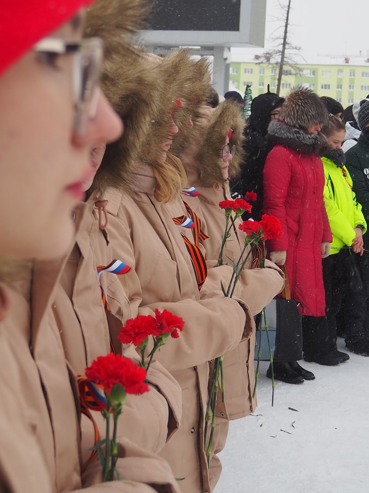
Can you tell how far the red carnation @ 117,374 is from the camera? Answer: 96.3 cm
Between the surface at 24,306 and the red carnation @ 117,374, how far is it? Answer: 16.1 cm
Find the depth of the surface at 24,306. Answer: 102.1 cm
Could you check if the surface at 2,304 is closer to the camera than 200 cm? Answer: yep
